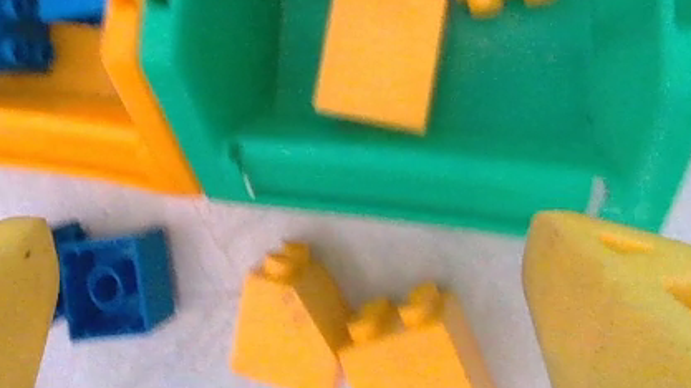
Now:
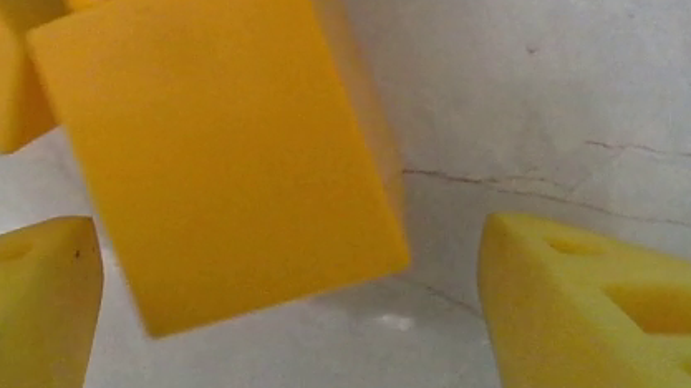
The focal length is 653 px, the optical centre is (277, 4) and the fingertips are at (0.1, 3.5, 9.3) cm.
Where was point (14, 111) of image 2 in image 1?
[332, 387]
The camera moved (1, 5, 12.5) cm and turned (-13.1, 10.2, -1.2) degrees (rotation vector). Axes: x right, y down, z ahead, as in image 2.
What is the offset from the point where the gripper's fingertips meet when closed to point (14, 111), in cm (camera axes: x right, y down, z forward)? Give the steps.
In image 1: (332, 387)
Lens distortion: small
Without the rotation = (332, 387) rotated by (13.1, -10.2, 1.2) degrees = (209, 207)
Parallax in x = 209 - 14 = 195 px
Pixels from centre = 209 - 277 = -68 px
Depth = (focal length * move right - pixels from centre * move ahead) / parallax = (653 * 1 - (-68) * 12.5) / 195 = (653 - (-850)) / 195 = 1503 / 195 = 7.7 cm
Right of the camera = (x - centre x) * depth / focal length = (14 - 277) * 7.7 / 653 = -3.1 cm
Down from the camera = (y - centre y) * depth / focal length = (111 - 4) * 7.7 / 653 = 1.3 cm
From the fingertips = (right, down, depth) - fingertips = (-3.1, 1.3, 7.7) - (0.1, 3.5, 9.3) = (-3.2, -2.2, -1.6) cm
Between the fingers? no
